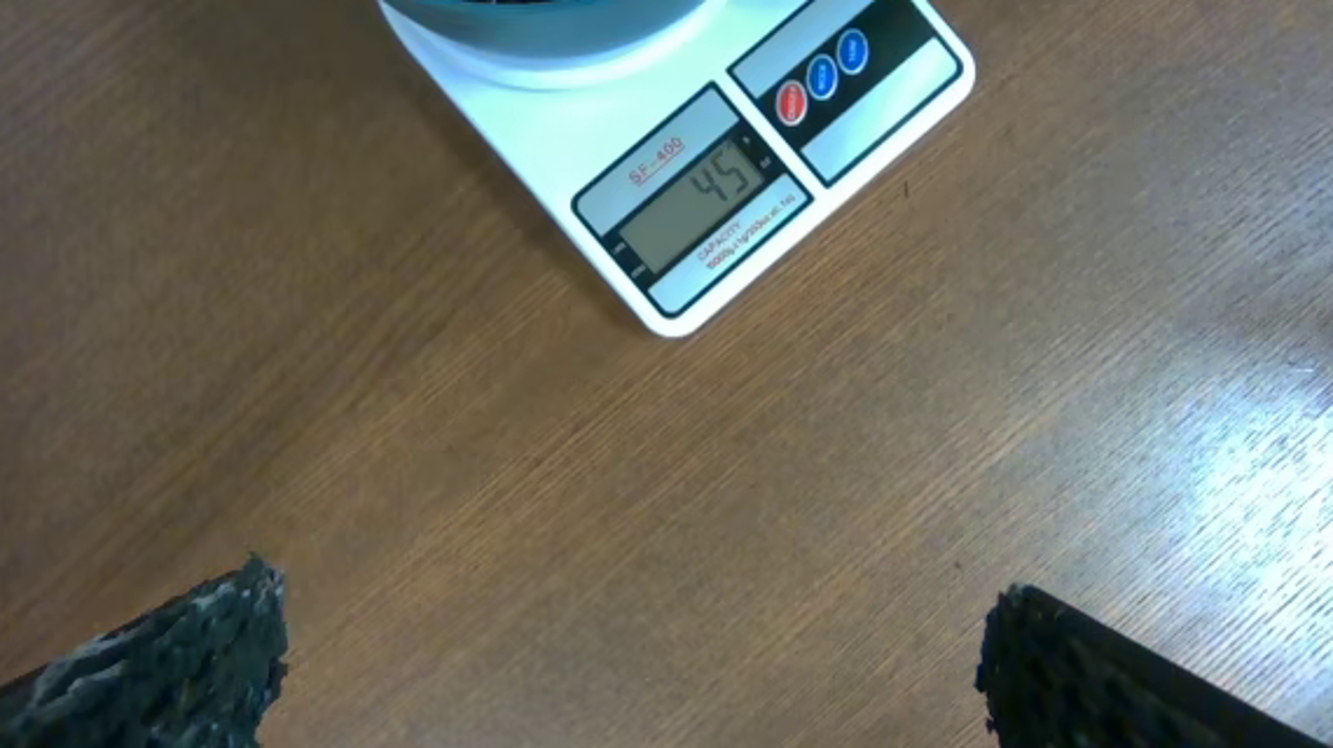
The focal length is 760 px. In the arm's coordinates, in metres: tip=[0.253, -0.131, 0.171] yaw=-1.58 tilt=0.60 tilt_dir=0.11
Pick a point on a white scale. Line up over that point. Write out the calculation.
White scale: pixel (695, 141)
Spot straight below the gripper: (681, 515)
Offset right in the picture: about 0.005 m
Offset up in the picture: about 0.131 m
Picture right, in the arm's axes = (cos(yaw), sin(yaw)) = (cos(-1.58), sin(-1.58)) = (-0.009, -1.000)
Picture up, in the arm's axes = (-sin(yaw), cos(yaw)) = (1.000, -0.009)
Move = offset right * picture right + offset up * picture up = 0.005 * (-0.009, -1.000) + 0.131 * (1.000, -0.009) = (0.131, -0.006) m
New position = tip + move = (0.253, -0.131) + (0.131, -0.006) = (0.384, -0.137) m
Length of the move = sqrt(0.131^2 + (-0.006)^2) = 0.131 m
Lined up already (within 0.02 m)? 0.131 >= 0.02, so no
